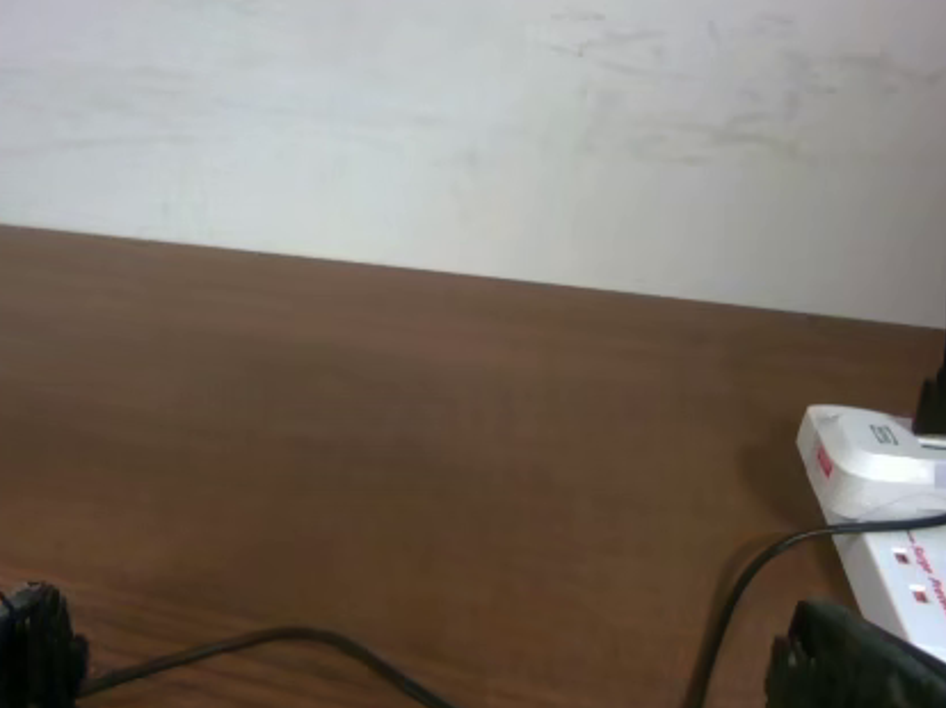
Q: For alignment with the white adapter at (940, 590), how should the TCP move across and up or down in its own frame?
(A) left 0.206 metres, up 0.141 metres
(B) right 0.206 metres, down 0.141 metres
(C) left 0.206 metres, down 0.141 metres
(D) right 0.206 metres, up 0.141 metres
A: B
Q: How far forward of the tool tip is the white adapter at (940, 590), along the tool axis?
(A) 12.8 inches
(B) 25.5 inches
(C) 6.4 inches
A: C
